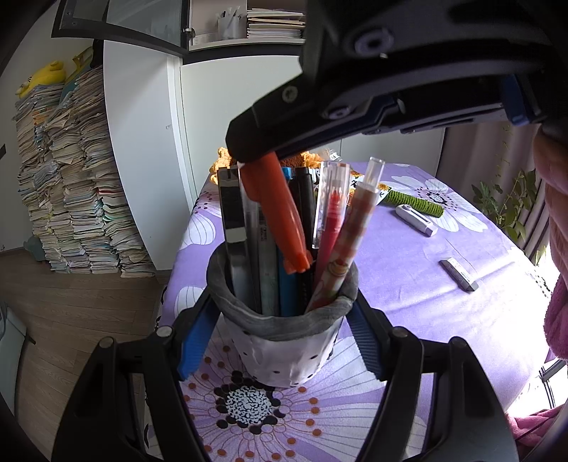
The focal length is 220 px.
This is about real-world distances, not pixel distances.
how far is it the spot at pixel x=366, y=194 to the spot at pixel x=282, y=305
The spot at pixel x=282, y=305 lies at a distance from the spot at pixel x=366, y=194 of about 2.8 inches.
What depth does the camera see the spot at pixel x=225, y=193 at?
The camera sees the spot at pixel x=225, y=193 at a depth of 3.6 inches.
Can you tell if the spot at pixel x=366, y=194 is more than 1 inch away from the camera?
yes
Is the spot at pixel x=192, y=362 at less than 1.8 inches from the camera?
no
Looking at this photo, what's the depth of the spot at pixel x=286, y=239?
From where the picture was taken, the spot at pixel x=286, y=239 is about 3.1 inches away.
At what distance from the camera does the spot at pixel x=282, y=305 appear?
The spot at pixel x=282, y=305 appears at a camera distance of 4.3 inches.
